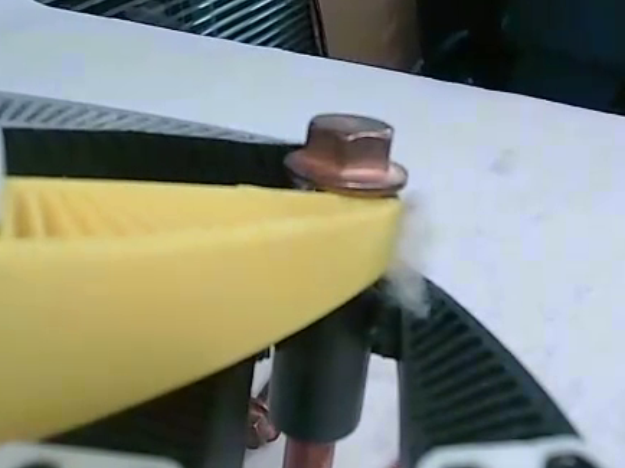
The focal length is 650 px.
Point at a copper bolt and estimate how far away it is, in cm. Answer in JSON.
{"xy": [343, 157], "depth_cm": 11.5}
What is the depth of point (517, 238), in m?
0.36
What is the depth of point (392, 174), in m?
0.12
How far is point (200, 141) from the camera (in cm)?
12.2
